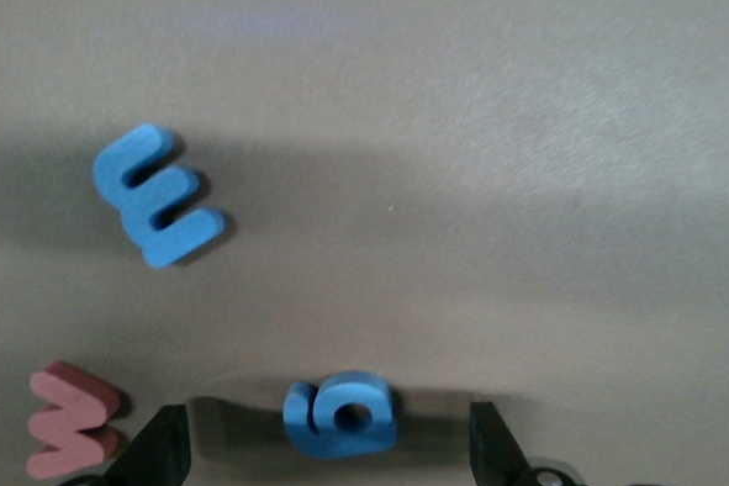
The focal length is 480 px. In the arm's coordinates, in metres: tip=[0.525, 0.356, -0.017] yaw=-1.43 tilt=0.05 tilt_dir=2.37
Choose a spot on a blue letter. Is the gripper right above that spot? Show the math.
Blue letter: pixel (339, 415)
Going straight down, the gripper lands at: (330, 410)
Offset right in the image ~ 0.005 m
Offset up in the image ~ 0.006 m
Image right, in the arm's axes = (cos(yaw), sin(yaw)) = (cos(-1.43), sin(-1.43)) = (0.140, -0.990)
Image up, in the arm's axes = (-sin(yaw), cos(yaw)) = (0.990, 0.140)
Move = offset right * image right + offset up * image up = 0.005 * (0.140, -0.990) + 0.006 * (0.990, 0.140) = (0.007, -0.004) m
New position = tip + move = (0.525, 0.356) + (0.007, -0.004) = (0.532, 0.352) m
Length of the move = sqrt(0.007**2 + (-0.004)**2) = 0.008 m
Lined up (within 0.02 m)? 0.008 < 0.02, so yes
